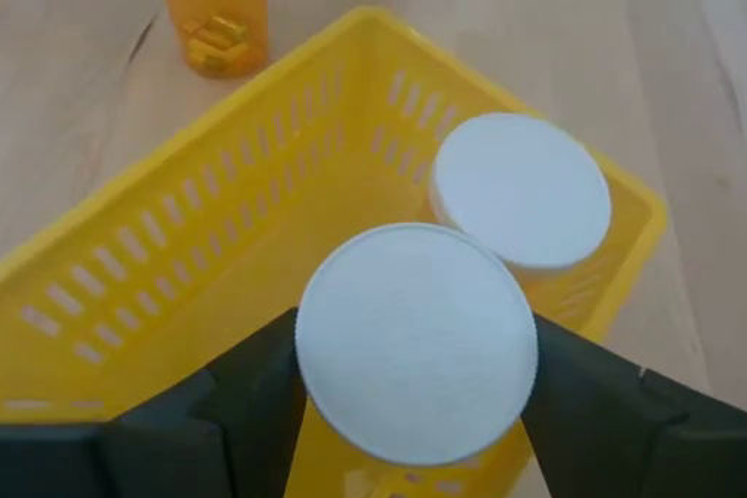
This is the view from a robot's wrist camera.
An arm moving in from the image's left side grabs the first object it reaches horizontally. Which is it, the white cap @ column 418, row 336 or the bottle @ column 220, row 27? the bottle
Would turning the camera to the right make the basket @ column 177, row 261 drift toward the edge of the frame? yes
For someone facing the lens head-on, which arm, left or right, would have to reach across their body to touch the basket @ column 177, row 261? left
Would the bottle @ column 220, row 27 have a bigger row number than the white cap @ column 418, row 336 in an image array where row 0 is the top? no
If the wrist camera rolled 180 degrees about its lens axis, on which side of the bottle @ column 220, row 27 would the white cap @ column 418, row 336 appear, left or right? left
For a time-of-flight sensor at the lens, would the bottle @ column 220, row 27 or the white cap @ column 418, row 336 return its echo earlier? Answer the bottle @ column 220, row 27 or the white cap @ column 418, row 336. the white cap
